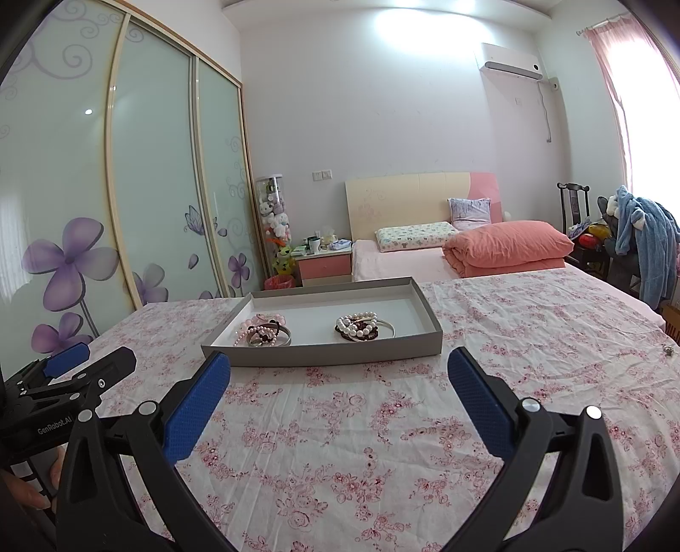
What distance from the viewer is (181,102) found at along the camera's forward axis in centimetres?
119.4

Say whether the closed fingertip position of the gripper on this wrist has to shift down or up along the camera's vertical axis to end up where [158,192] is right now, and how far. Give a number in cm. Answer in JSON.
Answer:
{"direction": "up", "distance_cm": 47.9}

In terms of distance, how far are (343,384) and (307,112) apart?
96.90 inches

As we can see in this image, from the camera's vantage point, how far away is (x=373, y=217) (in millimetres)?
2273

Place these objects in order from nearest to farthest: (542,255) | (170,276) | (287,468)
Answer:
1. (287,468)
2. (542,255)
3. (170,276)

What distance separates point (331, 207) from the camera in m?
2.347

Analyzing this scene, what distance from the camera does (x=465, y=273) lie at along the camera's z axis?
4.084ft

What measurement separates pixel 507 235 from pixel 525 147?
5.817ft

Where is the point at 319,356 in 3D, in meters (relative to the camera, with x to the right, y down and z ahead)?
(-0.024, 0.097, 0.307)

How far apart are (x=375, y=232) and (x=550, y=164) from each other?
7.210 ft

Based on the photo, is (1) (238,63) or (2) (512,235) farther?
(1) (238,63)

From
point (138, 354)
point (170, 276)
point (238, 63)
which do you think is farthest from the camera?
point (238, 63)

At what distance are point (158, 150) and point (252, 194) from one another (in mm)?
1255

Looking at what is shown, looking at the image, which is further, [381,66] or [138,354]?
[381,66]

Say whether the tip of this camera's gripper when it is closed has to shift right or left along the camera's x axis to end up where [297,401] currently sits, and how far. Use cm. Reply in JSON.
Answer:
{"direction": "left", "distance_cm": 4.7}

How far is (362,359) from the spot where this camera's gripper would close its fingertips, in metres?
0.190

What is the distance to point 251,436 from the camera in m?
0.211

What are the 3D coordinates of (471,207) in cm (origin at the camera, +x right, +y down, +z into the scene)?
(116.1, -59.7, 205.0)

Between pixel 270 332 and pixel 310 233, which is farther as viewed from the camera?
pixel 310 233

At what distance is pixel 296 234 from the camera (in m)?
2.440

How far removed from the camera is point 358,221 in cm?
229.4

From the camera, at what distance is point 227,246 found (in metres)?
1.820

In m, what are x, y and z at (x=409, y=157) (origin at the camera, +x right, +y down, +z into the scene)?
(0.639, -1.076, 2.156)

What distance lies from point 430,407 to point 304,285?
6.671 ft

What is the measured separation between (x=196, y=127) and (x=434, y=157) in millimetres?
1994

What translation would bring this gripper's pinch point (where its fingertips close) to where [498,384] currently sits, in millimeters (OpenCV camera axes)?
(54, 1, -57)

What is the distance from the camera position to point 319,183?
2288mm
